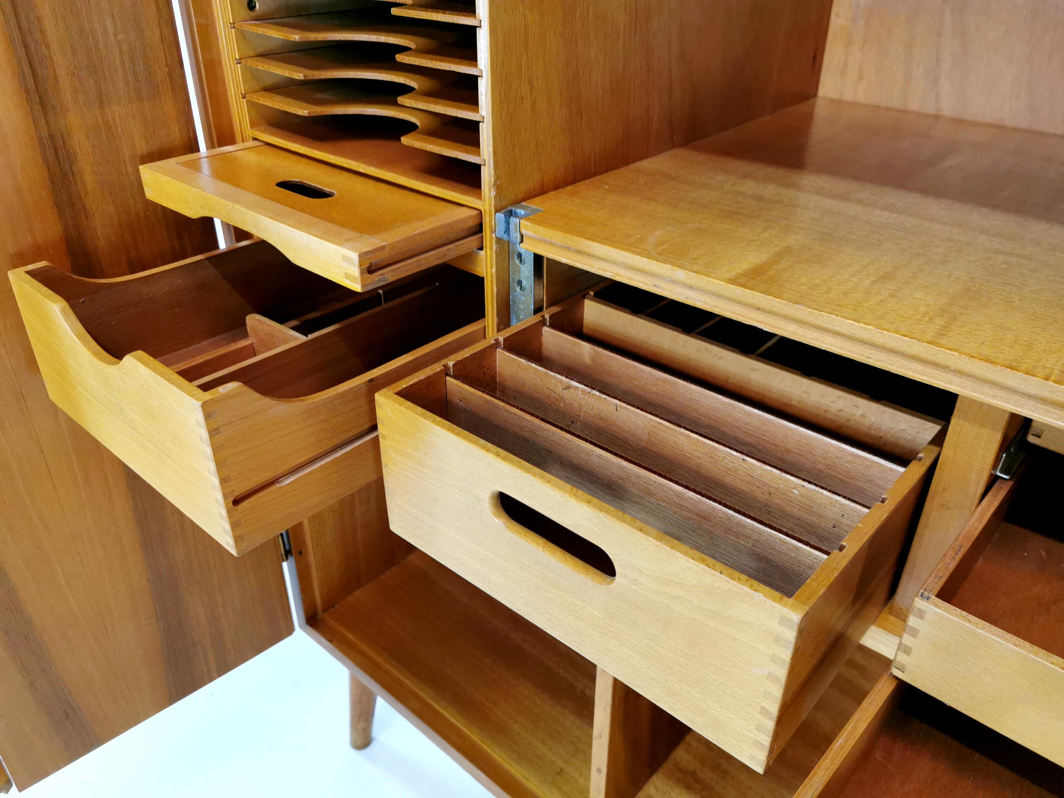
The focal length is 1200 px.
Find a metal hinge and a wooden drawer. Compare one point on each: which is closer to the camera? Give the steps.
Metal hinge: at (520, 264), depth ≈ 89.0 cm
Wooden drawer: at (657, 510), depth ≈ 77.0 cm
Comparison: 77.0 < 89.0
Closer: wooden drawer
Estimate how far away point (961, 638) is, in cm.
69.3
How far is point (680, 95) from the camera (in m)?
1.00
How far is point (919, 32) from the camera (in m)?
1.13
